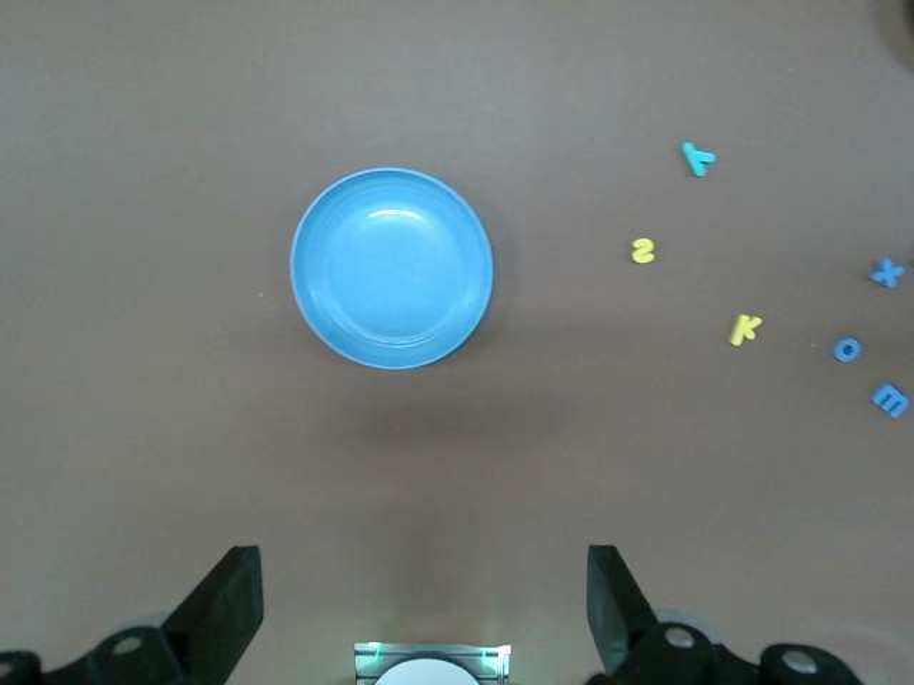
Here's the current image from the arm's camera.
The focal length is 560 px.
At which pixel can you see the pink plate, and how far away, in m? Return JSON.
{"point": null, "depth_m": null}
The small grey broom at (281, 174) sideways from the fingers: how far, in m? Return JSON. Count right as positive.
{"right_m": null}
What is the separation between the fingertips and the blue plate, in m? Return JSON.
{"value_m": 0.424}
